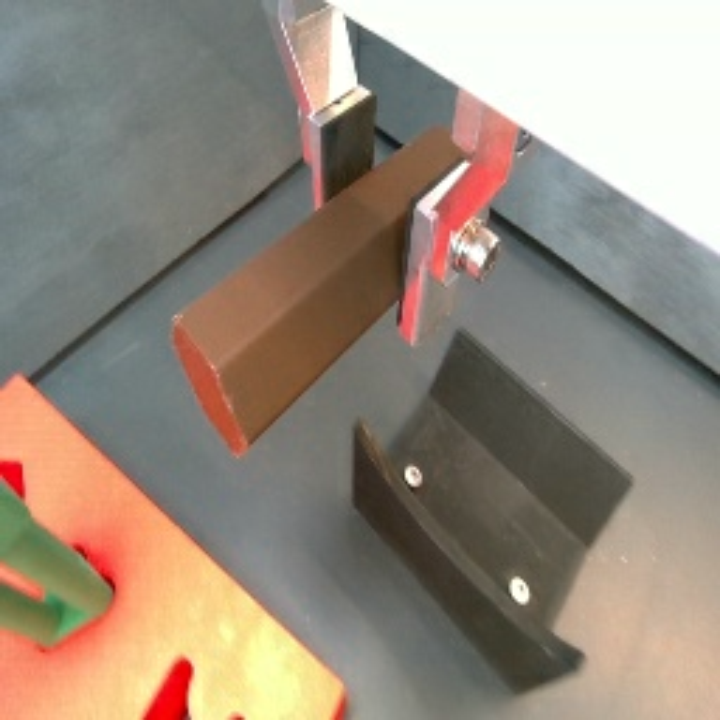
[INFO] Euclidean the point at x=440, y=52–the point at x=383, y=431 (inches): 9
[INFO] farther target (the point at x=130, y=291, the point at x=518, y=487): point at x=130, y=291
[INFO] camera-to-point at x=395, y=203 distance (inches): 5
[INFO] the point at x=383, y=431 range from camera (inches): 12
